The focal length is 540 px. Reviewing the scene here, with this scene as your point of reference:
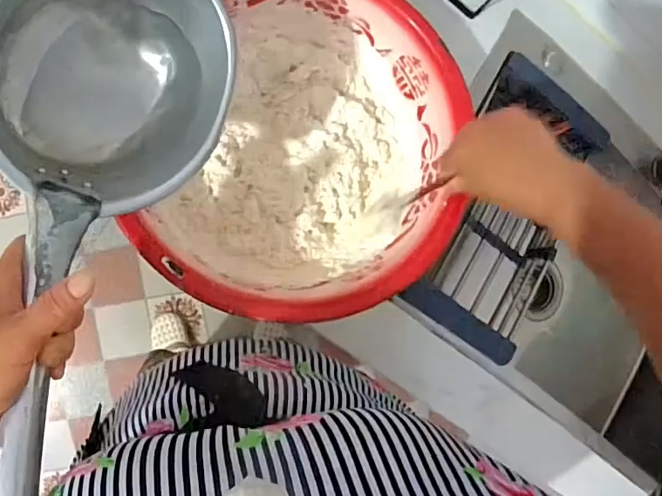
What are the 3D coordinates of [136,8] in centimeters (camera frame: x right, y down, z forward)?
(-15.3, -19.6, 38.3)

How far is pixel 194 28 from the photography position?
0.372m

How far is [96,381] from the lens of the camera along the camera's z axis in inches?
49.70

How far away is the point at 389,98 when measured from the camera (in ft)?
1.896

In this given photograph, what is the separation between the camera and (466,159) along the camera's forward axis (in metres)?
0.444

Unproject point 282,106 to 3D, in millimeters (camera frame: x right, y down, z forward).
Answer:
(-50, -149, 552)

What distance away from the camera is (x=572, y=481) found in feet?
2.204

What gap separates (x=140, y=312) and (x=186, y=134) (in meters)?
1.023

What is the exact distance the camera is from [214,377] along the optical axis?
15.57 inches

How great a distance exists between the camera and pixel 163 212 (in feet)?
1.672

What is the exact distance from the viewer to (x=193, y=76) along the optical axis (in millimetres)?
394

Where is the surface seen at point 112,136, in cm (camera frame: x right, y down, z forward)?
(-17.0, -8.9, 38.9)

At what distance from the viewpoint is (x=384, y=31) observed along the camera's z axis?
0.537 metres
